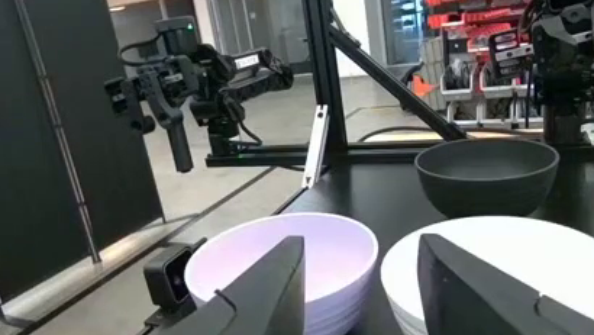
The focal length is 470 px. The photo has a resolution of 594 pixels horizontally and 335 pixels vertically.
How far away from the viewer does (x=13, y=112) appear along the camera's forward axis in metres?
2.147

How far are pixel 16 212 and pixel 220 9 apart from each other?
327.8 cm

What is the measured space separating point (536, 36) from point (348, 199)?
31.5cm

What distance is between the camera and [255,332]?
0.061 m

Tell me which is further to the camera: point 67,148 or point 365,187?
point 67,148

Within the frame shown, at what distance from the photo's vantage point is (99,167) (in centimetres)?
251.0

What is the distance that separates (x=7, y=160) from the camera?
211.9 cm

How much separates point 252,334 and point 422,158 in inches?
21.05

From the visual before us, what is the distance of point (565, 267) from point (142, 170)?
8.750 ft

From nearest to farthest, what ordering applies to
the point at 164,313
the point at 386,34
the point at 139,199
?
the point at 164,313
the point at 139,199
the point at 386,34

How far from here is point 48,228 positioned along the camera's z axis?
7.424 ft

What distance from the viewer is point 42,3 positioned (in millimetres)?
2286

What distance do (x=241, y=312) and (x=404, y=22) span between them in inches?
196.12

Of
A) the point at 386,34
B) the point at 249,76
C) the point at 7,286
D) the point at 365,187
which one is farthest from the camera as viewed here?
the point at 386,34

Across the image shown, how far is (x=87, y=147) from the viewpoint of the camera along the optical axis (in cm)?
245.8

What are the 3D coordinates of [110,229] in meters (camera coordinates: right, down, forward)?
(-1.005, 0.338, 2.548)

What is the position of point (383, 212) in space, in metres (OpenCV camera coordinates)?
(0.112, 0.058, 0.598)

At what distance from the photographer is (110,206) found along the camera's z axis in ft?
8.393

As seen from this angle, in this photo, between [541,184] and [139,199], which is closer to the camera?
[541,184]

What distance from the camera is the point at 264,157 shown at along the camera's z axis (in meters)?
0.914

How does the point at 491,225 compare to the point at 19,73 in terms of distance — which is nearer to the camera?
the point at 491,225

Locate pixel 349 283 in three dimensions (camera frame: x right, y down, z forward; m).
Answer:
(0.037, 0.080, 0.321)

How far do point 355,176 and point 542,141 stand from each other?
29.8 centimetres
